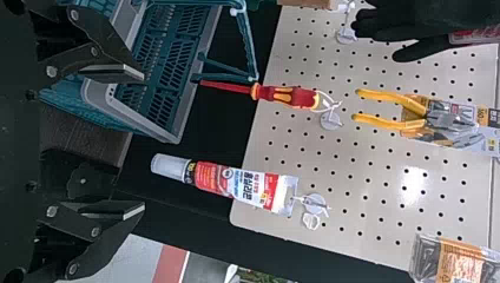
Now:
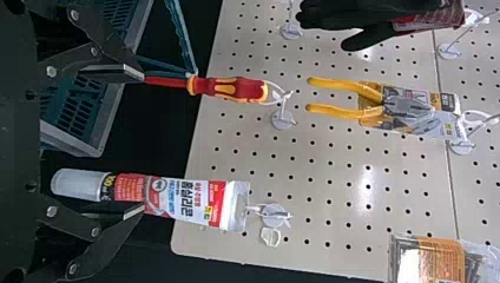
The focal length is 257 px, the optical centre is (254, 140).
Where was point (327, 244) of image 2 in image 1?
[359, 233]
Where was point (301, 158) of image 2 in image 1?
[343, 157]
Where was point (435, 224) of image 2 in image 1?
[467, 229]
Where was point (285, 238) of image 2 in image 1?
[323, 224]
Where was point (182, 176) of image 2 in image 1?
[240, 163]
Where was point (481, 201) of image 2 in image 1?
out of view
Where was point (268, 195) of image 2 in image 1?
[311, 186]
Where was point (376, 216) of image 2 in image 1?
[409, 215]
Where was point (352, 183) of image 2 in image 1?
[388, 183]
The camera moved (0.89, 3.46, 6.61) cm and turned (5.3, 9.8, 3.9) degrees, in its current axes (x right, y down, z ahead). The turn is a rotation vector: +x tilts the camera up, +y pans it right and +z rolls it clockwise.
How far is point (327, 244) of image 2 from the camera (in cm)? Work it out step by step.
Match in image 1: (359, 233)
Lens distortion: small
Corrected for the turn = (359, 233) rotated by (-5.3, -9.8, -3.9) degrees = (320, 249)
Shift in x = 320 − 327 = -7 px, too small to triangulate
Estimated depth ≈ 35.9 cm
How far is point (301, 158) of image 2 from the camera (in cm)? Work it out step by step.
Match in image 1: (343, 157)
Lens distortion: small
Corrected for the turn = (343, 157) rotated by (-5.3, -9.8, -3.9) degrees = (298, 175)
Shift in y = 175 − 158 = 17 px
Pixels from centre = 175 − 140 = 35 px
Depth = (focal length × move down − pixels from centre × move ahead) / shift = (257 × 3.46 − 35 × 6.61) / 17 = (889.22 − 231.35) / 17 = 657.87 / 17 = 38.7 cm
